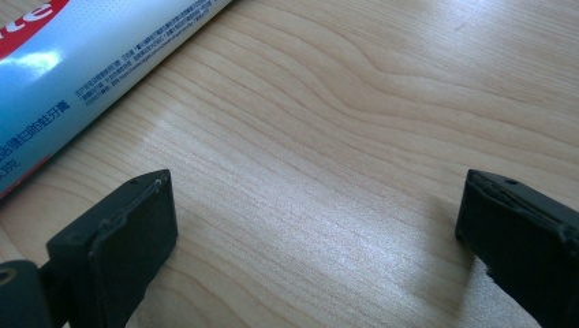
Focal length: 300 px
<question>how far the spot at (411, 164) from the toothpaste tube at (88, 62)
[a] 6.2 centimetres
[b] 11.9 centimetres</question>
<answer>[b] 11.9 centimetres</answer>
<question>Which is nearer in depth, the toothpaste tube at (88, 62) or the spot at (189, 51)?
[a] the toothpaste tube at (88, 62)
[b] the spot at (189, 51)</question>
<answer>[a] the toothpaste tube at (88, 62)</answer>
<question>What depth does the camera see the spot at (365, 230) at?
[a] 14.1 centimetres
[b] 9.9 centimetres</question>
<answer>[b] 9.9 centimetres</answer>
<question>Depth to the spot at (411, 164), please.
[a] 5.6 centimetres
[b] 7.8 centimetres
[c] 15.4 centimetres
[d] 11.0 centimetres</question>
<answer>[d] 11.0 centimetres</answer>
